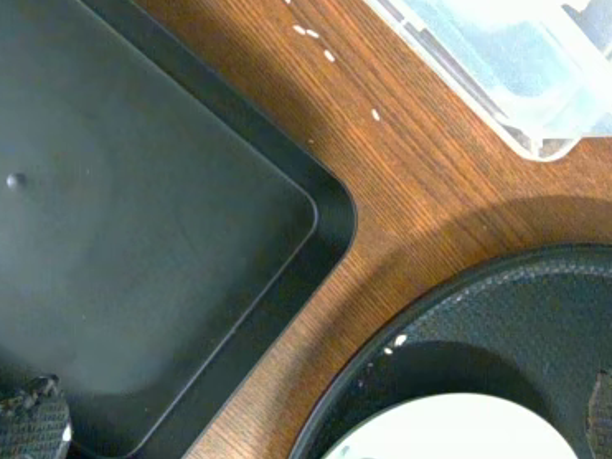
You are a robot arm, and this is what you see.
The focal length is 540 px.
### How far is the small black tray at (76, 225) laterally from where the fingertips are?
left by 12.1 centimetres

